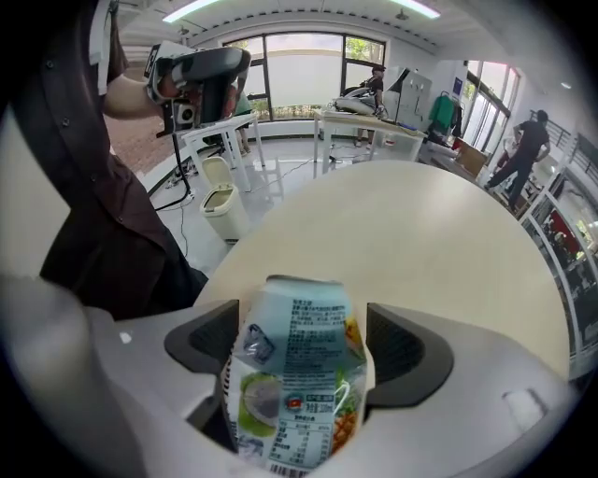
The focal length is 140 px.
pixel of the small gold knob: small gold knob not visible
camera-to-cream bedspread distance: cream bedspread not visible
camera range to the cream trash bin: 83 cm
